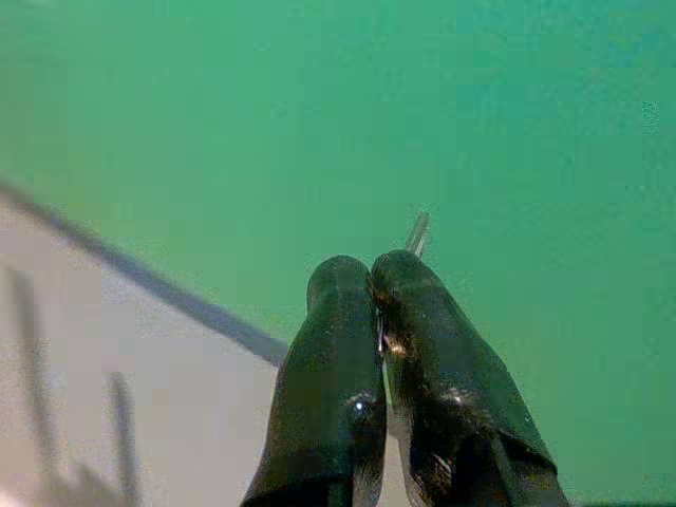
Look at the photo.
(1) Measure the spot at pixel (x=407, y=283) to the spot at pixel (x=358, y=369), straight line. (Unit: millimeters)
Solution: It's about 22 mm.
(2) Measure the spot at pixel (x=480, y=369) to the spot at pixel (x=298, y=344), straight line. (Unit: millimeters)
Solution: It's about 28 mm.
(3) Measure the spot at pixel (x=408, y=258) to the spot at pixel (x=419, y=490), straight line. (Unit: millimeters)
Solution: It's about 44 mm.
